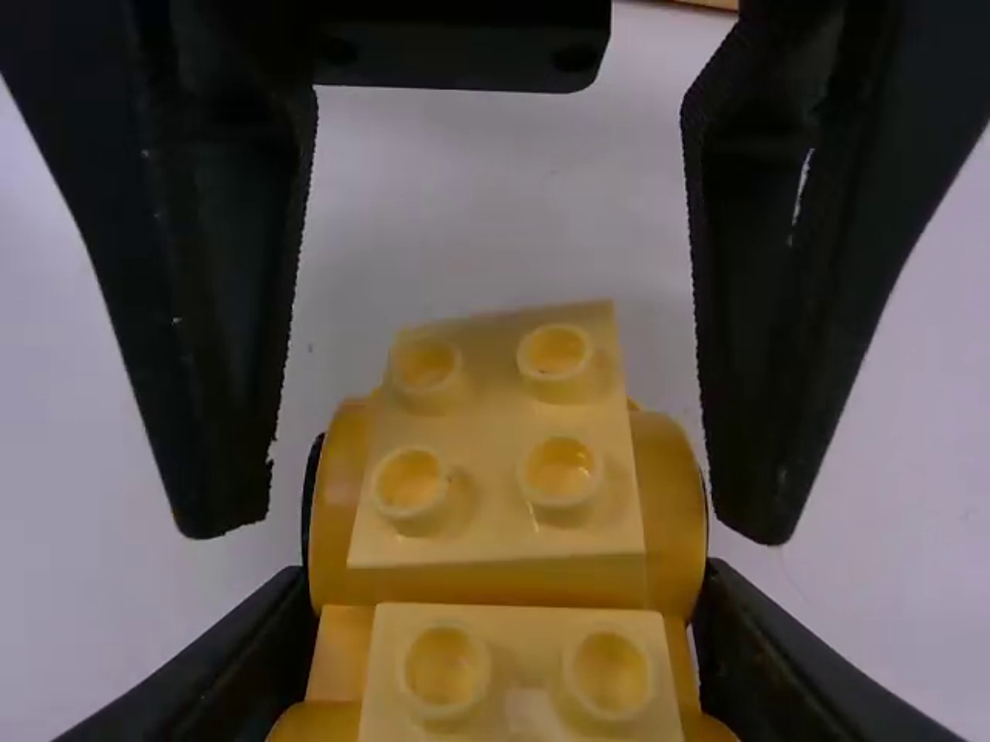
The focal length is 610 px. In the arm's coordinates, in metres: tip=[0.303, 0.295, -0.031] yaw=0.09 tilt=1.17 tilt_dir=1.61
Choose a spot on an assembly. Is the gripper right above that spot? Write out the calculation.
Assembly: pixel (503, 462)
Spot straight below the gripper: (501, 600)
Gap right in the picture ≈ -0.004 m
Gap up in the picture ≈ 0.004 m
Picture right, in the arm's axes = (cos(yaw), sin(yaw)) = (cos(0.09), sin(0.09)) = (0.996, 0.090)
Picture up, in the arm's axes = (-sin(yaw), cos(yaw)) = (-0.090, 0.996)
Move = gap right · picture right + gap up · picture up = -0.004 · (0.996, 0.090) + 0.004 · (-0.090, 0.996) = (-0.004, 0.004) m
Target = tip + move = (0.303, 0.295) + (-0.004, 0.004) = (0.299, 0.299) m
Length of the move = √((-0.004)² + 0.004²) = 0.006 m
Lined up (within 0.02 m)? 0.006 < 0.02, so yes
